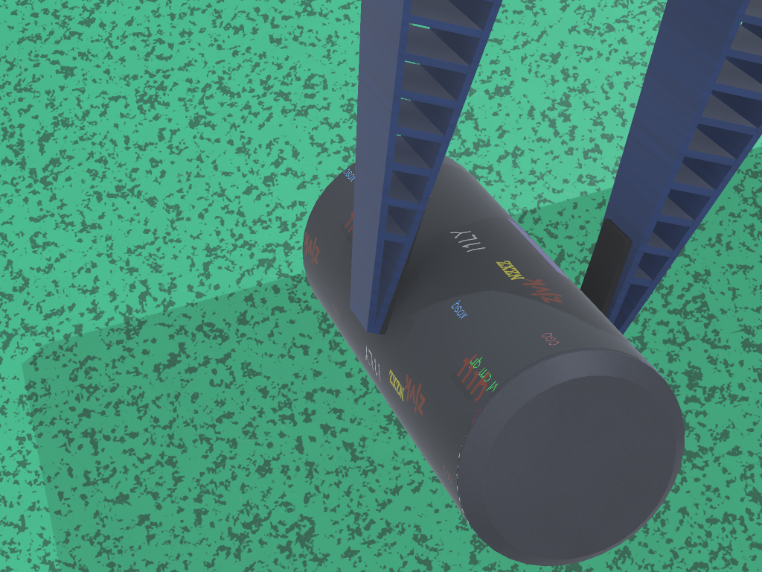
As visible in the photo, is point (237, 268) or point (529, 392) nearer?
point (529, 392)

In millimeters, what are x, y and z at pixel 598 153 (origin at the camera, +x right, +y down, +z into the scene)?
(176, -107, 1726)

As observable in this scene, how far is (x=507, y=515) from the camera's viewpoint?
0.461 m

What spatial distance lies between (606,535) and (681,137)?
9.7cm

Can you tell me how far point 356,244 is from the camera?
50.6 cm

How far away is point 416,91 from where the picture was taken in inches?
18.70

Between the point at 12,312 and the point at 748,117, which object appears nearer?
the point at 748,117

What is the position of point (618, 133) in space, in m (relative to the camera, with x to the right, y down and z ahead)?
(0.193, -0.123, 1.732)

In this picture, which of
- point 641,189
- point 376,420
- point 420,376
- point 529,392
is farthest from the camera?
point 376,420

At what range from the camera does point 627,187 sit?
1.709 ft

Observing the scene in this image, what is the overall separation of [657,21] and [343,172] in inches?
49.30

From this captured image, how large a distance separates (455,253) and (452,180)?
4.6 cm

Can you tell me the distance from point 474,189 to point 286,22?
1.292 meters

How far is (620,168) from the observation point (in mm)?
526

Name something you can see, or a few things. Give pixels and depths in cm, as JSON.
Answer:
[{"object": "can", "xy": [507, 377], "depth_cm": 45.4}]

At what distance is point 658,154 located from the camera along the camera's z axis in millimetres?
509

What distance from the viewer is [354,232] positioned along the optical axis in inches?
19.96

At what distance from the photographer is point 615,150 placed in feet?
5.661
